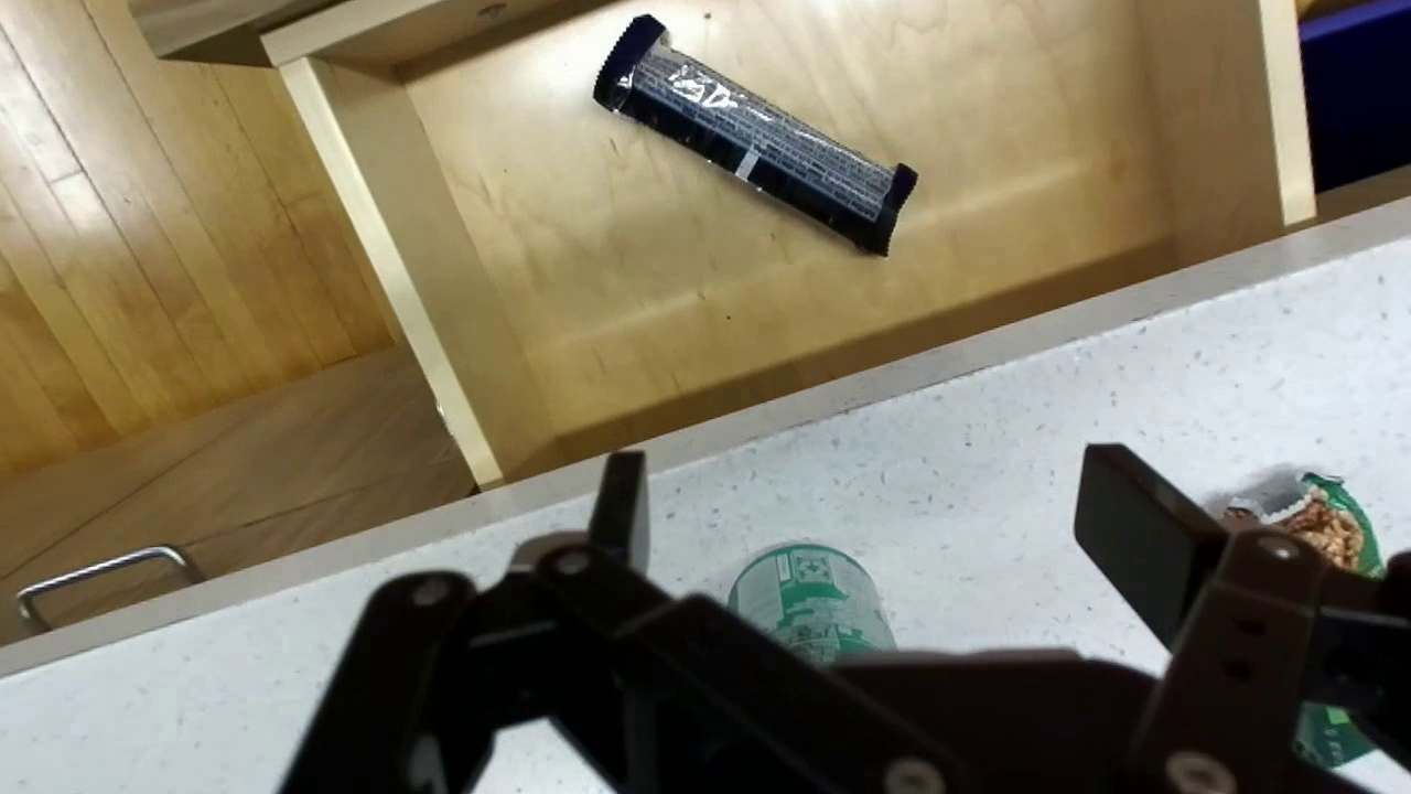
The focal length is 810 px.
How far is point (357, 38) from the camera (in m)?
0.307
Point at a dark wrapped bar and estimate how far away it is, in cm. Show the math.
Pixel: (760, 139)
Edges: (611, 51), (897, 220)
Span in pixels = √((897 − 611)² + (220 − 51)²) = 332 px
True span ≈ 15.5 cm
Distance = focal length × true span ÷ span in pixels = 810 × 15.5 ÷ 332 = 37.8 cm
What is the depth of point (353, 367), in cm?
104.8
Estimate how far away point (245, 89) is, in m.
1.070
